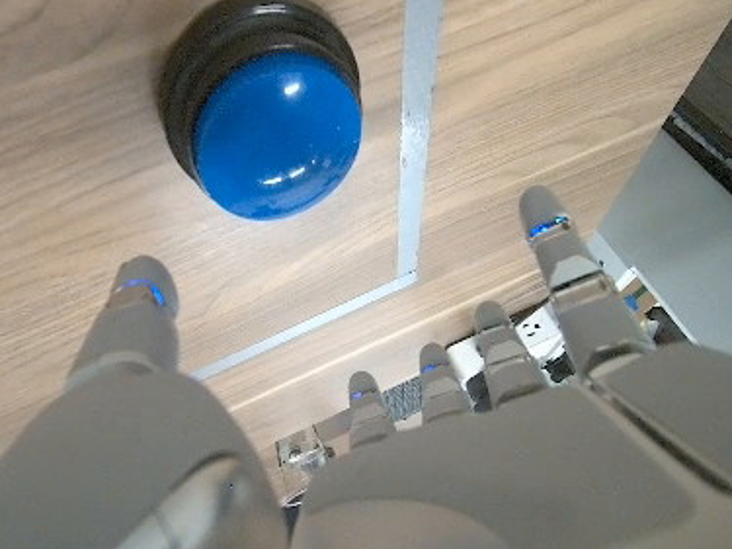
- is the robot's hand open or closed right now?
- the hand is open, with its fingers spread apart.
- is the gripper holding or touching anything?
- no, it doesn't seem to be holding or touching anything.
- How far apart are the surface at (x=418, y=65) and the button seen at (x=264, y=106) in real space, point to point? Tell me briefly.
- The distance of the surface at (x=418, y=65) from the button seen at (x=264, y=106) is about 9.4 centimetres.
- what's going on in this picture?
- a grey robot hand is reaching over a light wood-grain surface with a big blue dome button on a black base and strips of grey tape nearby.
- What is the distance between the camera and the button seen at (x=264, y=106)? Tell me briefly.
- From where the picture was taken, the button seen at (x=264, y=106) is about 16.3 centimetres away.
